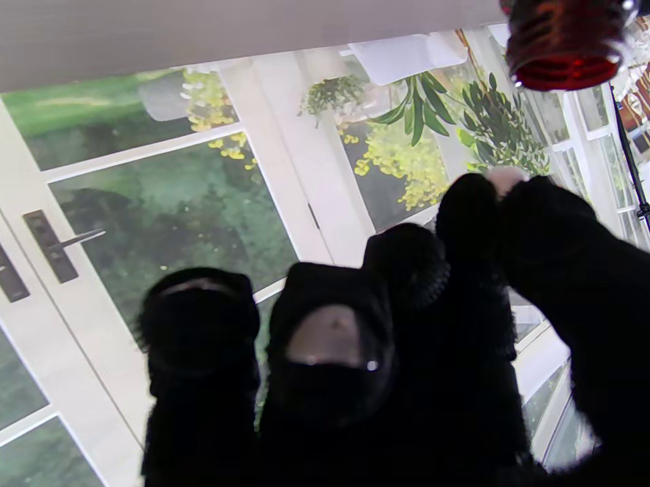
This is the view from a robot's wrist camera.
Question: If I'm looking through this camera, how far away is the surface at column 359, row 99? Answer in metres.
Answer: 0.574 metres

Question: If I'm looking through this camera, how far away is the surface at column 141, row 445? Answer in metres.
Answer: 0.415 metres

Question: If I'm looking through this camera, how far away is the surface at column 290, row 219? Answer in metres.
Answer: 0.517 metres

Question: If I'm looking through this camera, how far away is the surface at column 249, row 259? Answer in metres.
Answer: 0.485 metres

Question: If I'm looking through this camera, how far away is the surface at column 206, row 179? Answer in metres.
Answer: 0.464 metres

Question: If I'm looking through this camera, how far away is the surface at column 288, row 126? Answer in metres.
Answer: 0.517 metres

